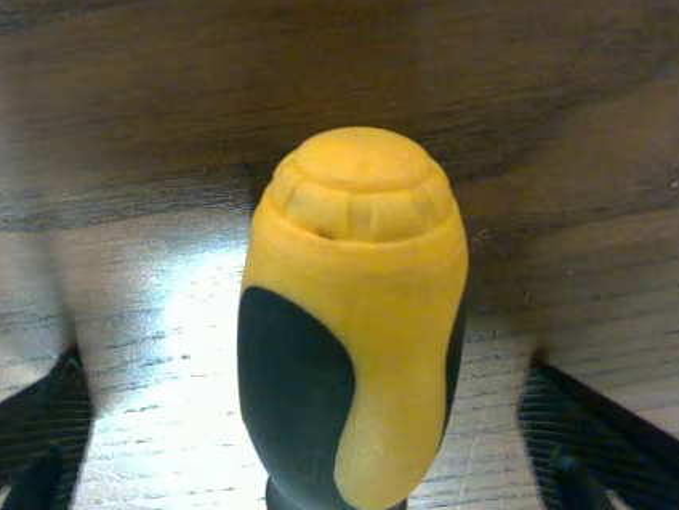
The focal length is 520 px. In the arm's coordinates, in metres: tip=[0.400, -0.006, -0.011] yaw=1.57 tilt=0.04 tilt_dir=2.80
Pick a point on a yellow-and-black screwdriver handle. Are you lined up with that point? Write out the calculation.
Yellow-and-black screwdriver handle: pixel (353, 286)
Going straight down, the gripper lands at: (300, 398)
Offset right in the picture ≈ 0.006 m
Offset up in the picture ≈ 0.041 m
Picture right, in the arm's axes = (cos(yaw), sin(yaw)) = (cos(1.57), sin(1.57)) = (0.001, 1.000)
Picture up, in the arm's axes = (-sin(yaw), cos(yaw)) = (-1.000, 0.001)
Move = offset right · picture right + offset up · picture up = 0.006 · (0.001, 1.000) + 0.041 · (-1.000, 0.001) = (-0.041, 0.006) m
Target = tip + move = (0.400, -0.006) + (-0.041, 0.006) = (0.359, 0.000) m
Distance to move = √((-0.041)² + 0.006²) = 0.041 m
Lined up (within 0.02 m)? 0.041 ≥ 0.02, so no
